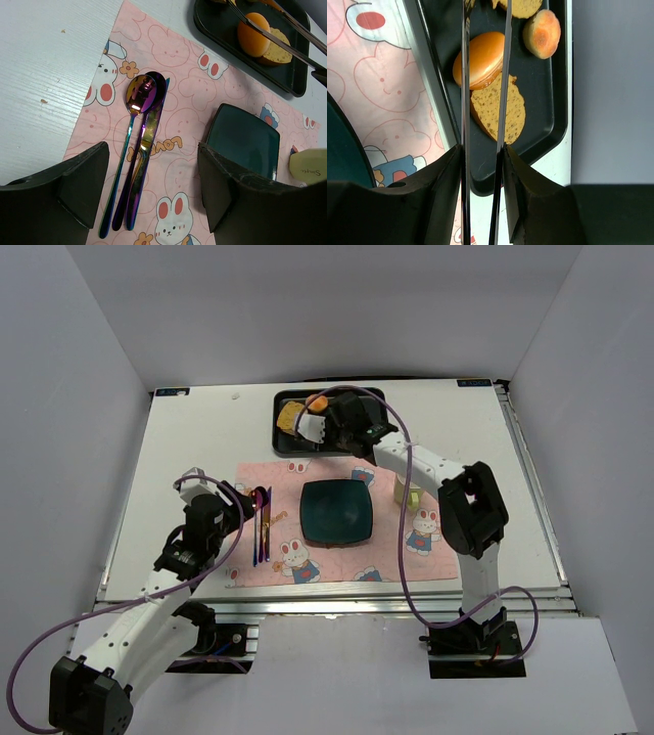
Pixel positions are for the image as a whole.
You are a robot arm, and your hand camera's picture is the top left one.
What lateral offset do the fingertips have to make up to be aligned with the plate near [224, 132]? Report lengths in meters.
0.112m to the right
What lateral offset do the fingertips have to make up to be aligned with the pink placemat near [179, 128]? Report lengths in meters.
0.034m to the right
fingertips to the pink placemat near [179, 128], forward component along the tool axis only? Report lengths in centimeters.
roughly 10.8cm
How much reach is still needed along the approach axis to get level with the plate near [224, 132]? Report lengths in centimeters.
roughly 11.7cm
